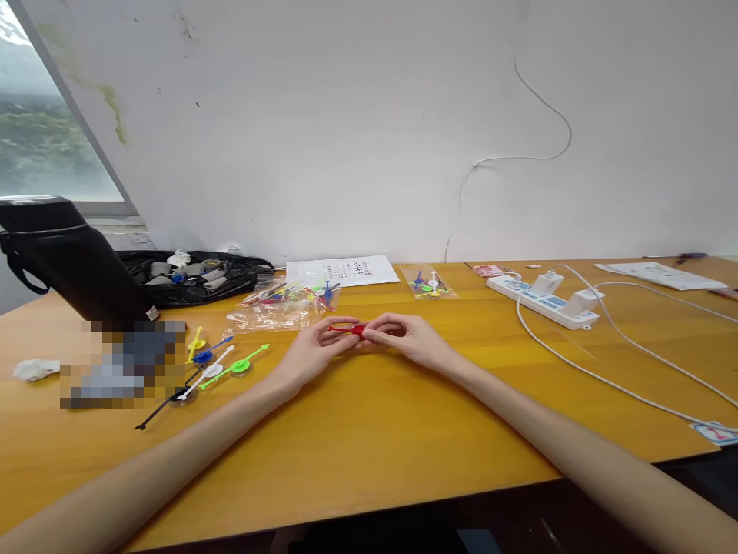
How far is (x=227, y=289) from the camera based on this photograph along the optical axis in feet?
1.729

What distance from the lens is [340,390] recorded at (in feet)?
1.033

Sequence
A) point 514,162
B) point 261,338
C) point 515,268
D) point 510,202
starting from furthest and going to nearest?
point 515,268 > point 510,202 > point 514,162 > point 261,338

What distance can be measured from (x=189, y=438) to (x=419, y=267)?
22.06 inches

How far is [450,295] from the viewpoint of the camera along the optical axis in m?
0.549

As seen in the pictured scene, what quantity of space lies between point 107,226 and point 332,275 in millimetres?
656

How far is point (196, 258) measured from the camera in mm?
625

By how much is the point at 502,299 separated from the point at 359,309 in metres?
0.320

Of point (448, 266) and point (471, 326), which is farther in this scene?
point (448, 266)

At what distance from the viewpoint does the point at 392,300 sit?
0.534m

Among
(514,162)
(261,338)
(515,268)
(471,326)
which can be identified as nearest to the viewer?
(261,338)

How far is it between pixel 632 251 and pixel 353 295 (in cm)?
100.7

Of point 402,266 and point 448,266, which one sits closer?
point 402,266

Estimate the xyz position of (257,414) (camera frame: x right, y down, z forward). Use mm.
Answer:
(-117, 191, 258)

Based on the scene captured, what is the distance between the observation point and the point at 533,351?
40.2 centimetres

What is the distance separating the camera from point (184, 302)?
19.39 inches

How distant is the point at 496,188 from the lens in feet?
2.029

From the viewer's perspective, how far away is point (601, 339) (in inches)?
17.04

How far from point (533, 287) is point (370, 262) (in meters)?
0.399

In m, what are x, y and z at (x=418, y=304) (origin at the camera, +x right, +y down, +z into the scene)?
(0.106, 0.079, 0.520)

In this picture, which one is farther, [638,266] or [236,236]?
[638,266]

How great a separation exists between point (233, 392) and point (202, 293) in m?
0.291

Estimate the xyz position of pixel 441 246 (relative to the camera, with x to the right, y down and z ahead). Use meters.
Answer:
(0.211, -0.117, 0.704)
